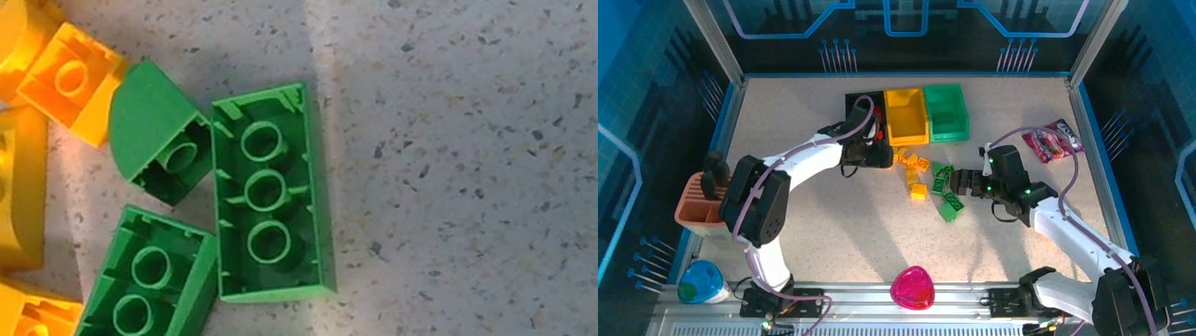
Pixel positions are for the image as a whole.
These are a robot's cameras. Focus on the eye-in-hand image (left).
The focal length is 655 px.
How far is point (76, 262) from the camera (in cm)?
23.7
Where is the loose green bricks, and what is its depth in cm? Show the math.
Position in the image: (270, 192)
Edges: (215, 198), (325, 188)
Apparent span = √((325 - 215)² + (198 - 188)²) = 110 px
Actual span ≈ 3.4 cm
Depth = focal length × actual span / apparent span = 655 × 3.4 / 110 = 20.2 cm
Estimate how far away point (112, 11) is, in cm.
25.8
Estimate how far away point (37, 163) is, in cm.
24.5
